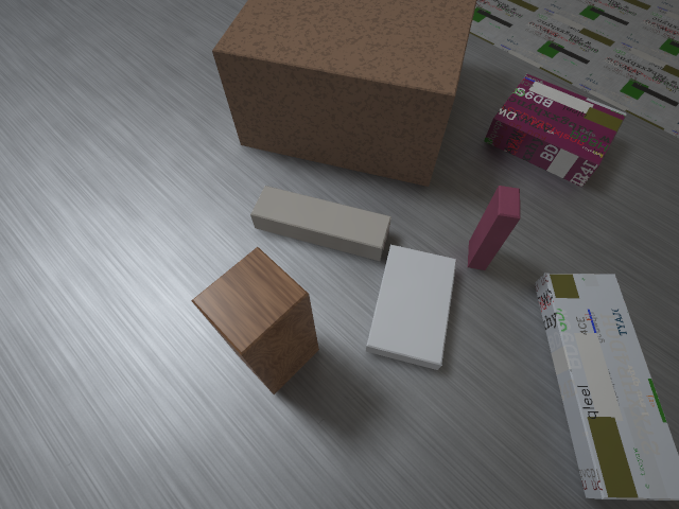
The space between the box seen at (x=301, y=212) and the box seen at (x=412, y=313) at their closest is 0.4 cm.
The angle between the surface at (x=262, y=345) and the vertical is 0 deg.
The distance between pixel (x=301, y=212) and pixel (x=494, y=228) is 12.1 cm.
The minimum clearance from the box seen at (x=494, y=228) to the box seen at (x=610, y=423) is 3.2 cm.
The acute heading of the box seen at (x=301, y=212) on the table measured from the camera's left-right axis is 17 deg.
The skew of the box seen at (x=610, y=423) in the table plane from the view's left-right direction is 89 deg.
